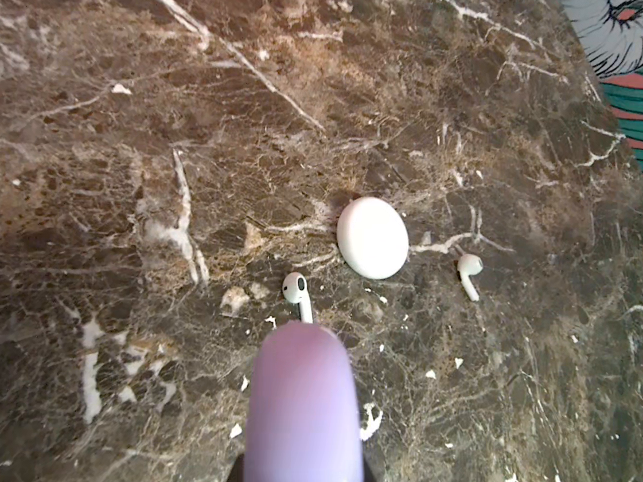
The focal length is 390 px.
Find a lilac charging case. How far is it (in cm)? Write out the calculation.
Pixel: (303, 445)
Edge pixels: (244, 463), (362, 463)
Size in pixels = 362 − 244 = 118 px
Actual size ≈ 2.0 cm
Distance from the camera = focal length × actual size / size in pixels = 390 × 2.0 / 118 = 6.6 cm
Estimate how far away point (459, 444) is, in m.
0.245
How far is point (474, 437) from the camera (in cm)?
25.2
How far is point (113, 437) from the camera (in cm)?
16.2
